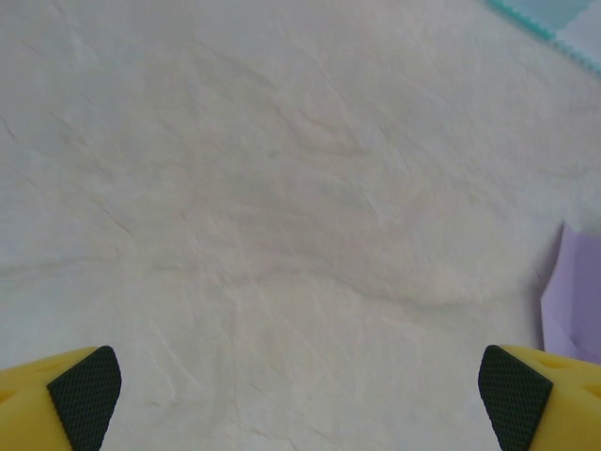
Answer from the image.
### What's the distance from my viewpoint to the point @ column 577, row 301? Use a full sentence.
From the viewpoint of this photo, the point @ column 577, row 301 is 329 mm away.

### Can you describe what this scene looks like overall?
The camera looks down on a mostly bare, pale greyish-beige surface. A folded purple item sits at the right edge, and part of a teal and pale item shows in the top right corner. Yellow gripper fingers with dark pads reach in from the two lower corners.

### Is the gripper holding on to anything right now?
No, its fingers are open with nothing between them.

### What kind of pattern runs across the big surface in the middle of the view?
Marble-like veins

### Say the depth of pixel column 526, row 210. Use a full sentence.
Seen from the camera, pixel column 526, row 210 lies at a depth of 344 mm.

### Pixel column 300, row 373 vs pixel column 531, row 117, which is nearer the lens? Use a full sentence.
Between pixel column 300, row 373 and pixel column 531, row 117, the one that comes first in depth is pixel column 300, row 373.

